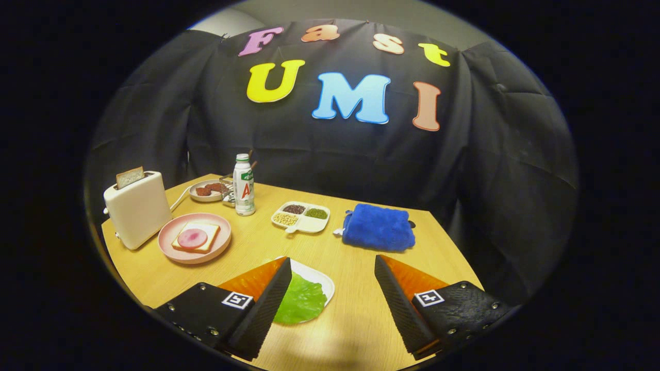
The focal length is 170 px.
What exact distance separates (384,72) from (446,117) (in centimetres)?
31.0

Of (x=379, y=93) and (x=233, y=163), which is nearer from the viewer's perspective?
(x=379, y=93)

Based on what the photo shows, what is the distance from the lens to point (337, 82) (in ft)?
1.739

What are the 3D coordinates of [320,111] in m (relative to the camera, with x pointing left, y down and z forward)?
(0.058, -0.358, 0.604)

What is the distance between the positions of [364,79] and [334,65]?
0.136 metres

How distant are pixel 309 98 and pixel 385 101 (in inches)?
12.27

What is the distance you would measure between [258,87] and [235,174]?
1.875ft

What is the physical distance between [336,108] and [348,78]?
16.0 cm

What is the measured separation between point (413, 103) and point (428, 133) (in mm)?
150

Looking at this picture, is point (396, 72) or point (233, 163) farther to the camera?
point (233, 163)

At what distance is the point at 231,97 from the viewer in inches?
24.86

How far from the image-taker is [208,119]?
27.12 inches

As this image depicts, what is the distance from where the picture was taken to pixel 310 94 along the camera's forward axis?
0.579 metres

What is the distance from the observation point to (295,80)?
1.817 ft

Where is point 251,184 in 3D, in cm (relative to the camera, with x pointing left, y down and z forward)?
(22.2, -1.0, 40.3)

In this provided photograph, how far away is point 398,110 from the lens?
0.544m

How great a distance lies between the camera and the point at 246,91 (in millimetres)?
605

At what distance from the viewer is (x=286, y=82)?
0.562 m

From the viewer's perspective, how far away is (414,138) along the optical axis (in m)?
0.577

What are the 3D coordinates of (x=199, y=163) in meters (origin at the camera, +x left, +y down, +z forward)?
(0.858, -0.183, 0.778)
